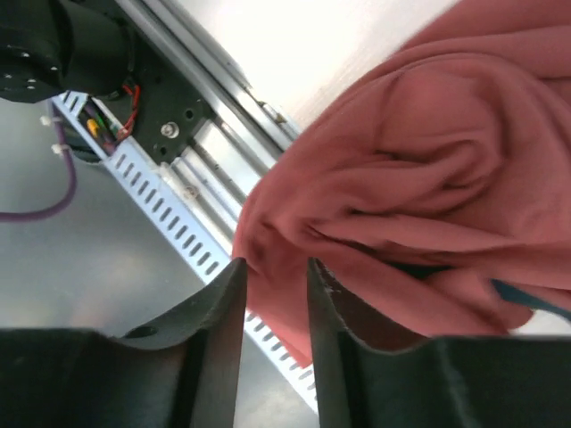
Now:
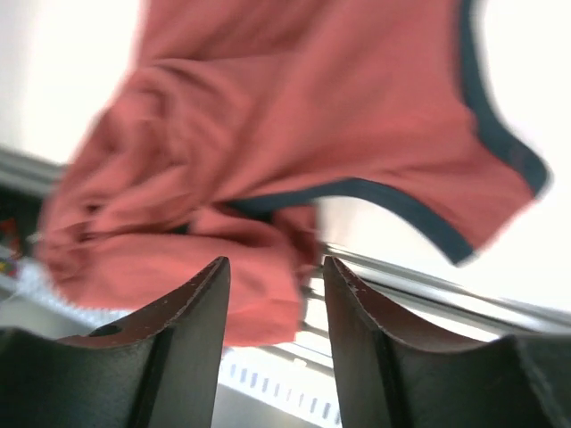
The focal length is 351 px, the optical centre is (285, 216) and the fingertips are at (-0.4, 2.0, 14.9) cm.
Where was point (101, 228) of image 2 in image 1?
[326, 230]
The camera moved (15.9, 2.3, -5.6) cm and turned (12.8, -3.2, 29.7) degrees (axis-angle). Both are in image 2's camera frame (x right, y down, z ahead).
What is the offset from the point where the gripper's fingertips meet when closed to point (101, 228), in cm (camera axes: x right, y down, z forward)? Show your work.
Same point in image 1: (326, 230)
Lens distortion: small
Corrected for the turn = (326, 230) rotated by (-12.8, 3.2, -29.7) degrees = (369, 279)
Disparity in x = 369 − 101 = 268 px
Pixels from centre = 369 − 285 = 84 px
Depth = (focal length × move right − pixels from centre × move ahead) ÷ disparity = (351 × 15.9 − 84 × (-5.6)) ÷ 268 = (5580.9 − (-470.4)) ÷ 268 = 6051.3 ÷ 268 = 22.6 cm
Right of the camera ≈ -12.0 cm
Down from the camera ≈ 0.8 cm
From the fingertips = (right, down, depth) − fingertips = (-12.0, 0.8, 22.6) − (-0.4, 2.0, 14.9) = (-11.6, -1.2, 7.7) cm
Between the fingers? no
